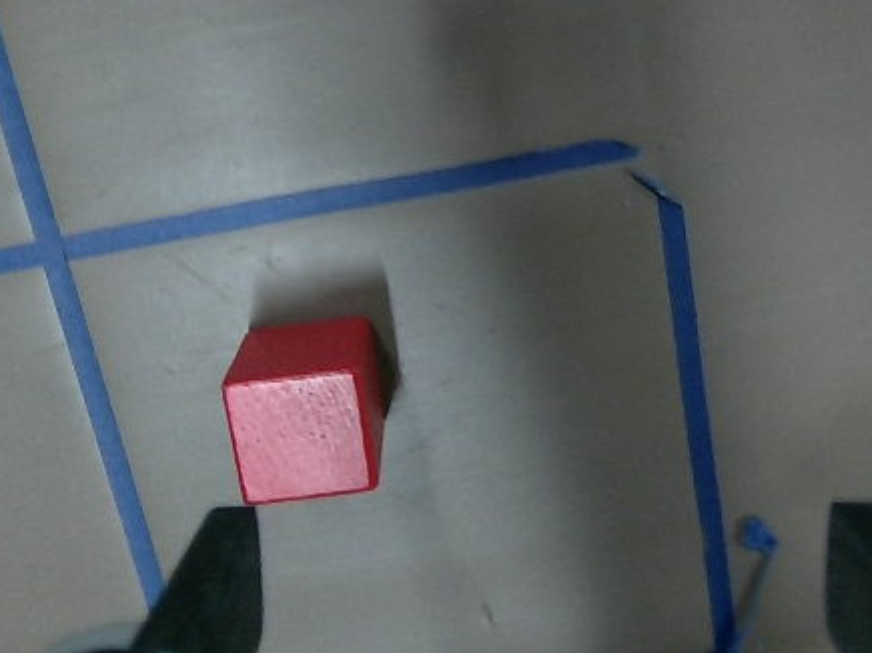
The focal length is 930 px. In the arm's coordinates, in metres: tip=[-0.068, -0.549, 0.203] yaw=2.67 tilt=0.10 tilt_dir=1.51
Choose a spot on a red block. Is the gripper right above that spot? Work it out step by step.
Red block: at (301, 385)
Going straight down, the gripper lands at: (491, 228)
Error right in the image ≈ -0.069 m
Error up in the image ≈ -0.042 m
Image right, in the arm's axes = (cos(yaw), sin(yaw)) = (cos(2.67), sin(2.67)) = (-0.891, 0.454)
Image up, in the arm's axes = (-sin(yaw), cos(yaw)) = (-0.454, -0.891)
Move = error right · image right + error up · image up = -0.069 · (-0.891, 0.454) + (-0.042) · (-0.454, -0.891) = (0.081, 0.006) m
Goal = tip + move = (-0.068, -0.549) + (0.081, 0.006) = (0.013, -0.543) m
Length of the move = √(0.081² + 0.006²) = 0.081 m
Lined up (within 0.02 m)? 0.081 ≥ 0.02, so no
